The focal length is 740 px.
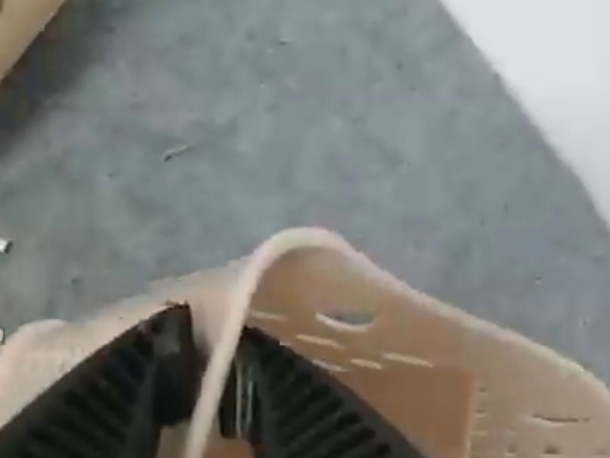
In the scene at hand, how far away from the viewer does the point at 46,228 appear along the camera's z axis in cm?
30.6

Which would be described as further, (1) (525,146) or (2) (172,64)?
(1) (525,146)

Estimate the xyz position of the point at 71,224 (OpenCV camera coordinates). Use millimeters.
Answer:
(-100, -2, 311)

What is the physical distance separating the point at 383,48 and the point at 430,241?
0.110 meters

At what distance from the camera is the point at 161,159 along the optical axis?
338mm

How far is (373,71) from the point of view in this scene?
404 millimetres

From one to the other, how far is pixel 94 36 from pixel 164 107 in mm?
45

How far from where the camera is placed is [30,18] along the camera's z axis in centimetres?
26.1

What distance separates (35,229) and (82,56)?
3.35 inches

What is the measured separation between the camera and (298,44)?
38.8 centimetres

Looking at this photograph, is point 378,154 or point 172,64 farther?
point 378,154

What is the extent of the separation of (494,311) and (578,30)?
0.149 metres

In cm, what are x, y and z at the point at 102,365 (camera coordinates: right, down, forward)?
(-3.1, 2.1, 11.0)

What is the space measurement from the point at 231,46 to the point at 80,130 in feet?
0.301

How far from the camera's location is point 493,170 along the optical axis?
1.388 ft

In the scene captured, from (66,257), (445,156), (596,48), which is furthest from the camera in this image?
(445,156)

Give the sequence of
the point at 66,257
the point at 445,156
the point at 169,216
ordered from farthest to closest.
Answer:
the point at 445,156
the point at 169,216
the point at 66,257

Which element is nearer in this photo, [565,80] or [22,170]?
[22,170]

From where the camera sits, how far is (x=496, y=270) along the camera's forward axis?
407 mm

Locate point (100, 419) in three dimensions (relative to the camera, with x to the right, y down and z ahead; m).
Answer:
(-0.028, 0.026, 0.100)

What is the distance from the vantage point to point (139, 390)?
0.357ft

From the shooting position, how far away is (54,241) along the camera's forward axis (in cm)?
30.6

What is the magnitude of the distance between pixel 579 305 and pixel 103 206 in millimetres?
269
